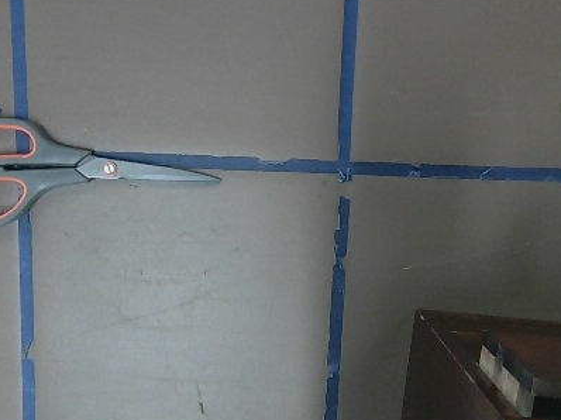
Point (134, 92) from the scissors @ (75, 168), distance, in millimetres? Close to 72 mm.
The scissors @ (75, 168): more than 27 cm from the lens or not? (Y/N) Y
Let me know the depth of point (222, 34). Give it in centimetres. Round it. It's 48 cm away.
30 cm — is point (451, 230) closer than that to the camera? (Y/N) N
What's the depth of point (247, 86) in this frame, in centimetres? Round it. 48 cm or so.
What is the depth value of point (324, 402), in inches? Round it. It's 20 in away.
